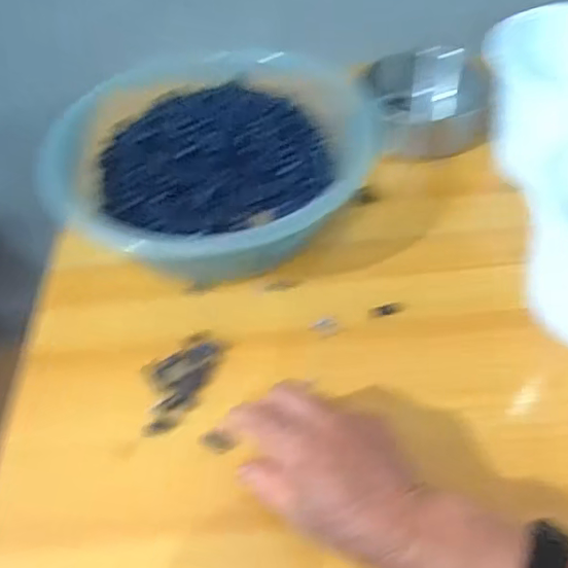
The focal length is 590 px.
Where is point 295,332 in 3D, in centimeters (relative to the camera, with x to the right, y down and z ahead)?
(0.9, 3.9, 46.3)

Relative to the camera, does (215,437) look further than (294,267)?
No

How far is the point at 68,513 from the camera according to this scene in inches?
14.68

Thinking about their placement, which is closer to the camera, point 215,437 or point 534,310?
point 215,437

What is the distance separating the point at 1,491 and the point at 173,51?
0.84m

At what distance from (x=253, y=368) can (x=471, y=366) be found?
164 millimetres

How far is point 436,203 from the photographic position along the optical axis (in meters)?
0.55

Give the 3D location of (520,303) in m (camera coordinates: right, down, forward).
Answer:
(0.186, 0.015, 0.462)

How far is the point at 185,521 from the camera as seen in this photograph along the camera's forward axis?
1.236 ft

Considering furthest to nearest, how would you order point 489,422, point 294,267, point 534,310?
point 294,267 → point 534,310 → point 489,422

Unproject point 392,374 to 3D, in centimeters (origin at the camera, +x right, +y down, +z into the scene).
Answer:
(8.1, 6.7, 43.8)

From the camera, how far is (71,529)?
36.7 centimetres

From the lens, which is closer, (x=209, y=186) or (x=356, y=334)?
(x=356, y=334)

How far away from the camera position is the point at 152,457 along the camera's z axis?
15.89 inches

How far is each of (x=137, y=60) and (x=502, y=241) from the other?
0.77 metres

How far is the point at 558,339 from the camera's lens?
43.8 centimetres

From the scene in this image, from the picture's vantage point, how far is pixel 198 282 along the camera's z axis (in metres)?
0.50

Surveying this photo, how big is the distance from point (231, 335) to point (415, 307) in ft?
0.49

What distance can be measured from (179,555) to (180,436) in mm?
77

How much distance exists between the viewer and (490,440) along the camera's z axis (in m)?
0.40

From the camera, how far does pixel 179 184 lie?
20.92 inches

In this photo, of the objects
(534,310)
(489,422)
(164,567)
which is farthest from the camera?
(534,310)

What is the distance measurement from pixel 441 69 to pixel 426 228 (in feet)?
0.65
